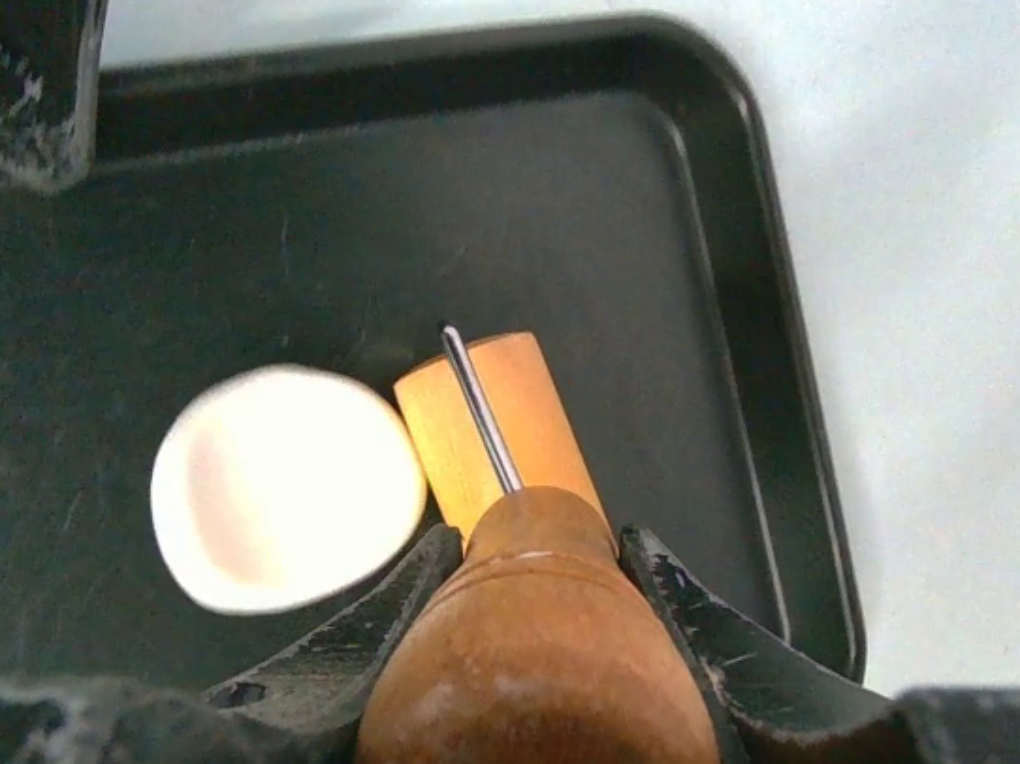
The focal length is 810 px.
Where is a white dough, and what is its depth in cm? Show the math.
Location: (286, 475)
Edges: (155, 531), (409, 441)
Size in the image = √((409 − 155)² + (531 − 441)²) = 269 px
True size ≈ 6.7 cm
Depth = focal length × true size / size in the image = 810 × 6.7 / 269 = 20.2 cm
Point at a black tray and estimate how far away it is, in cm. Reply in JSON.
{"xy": [501, 181], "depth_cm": 24.1}
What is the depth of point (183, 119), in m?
0.199
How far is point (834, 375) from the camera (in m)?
0.295
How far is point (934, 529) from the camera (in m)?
0.318
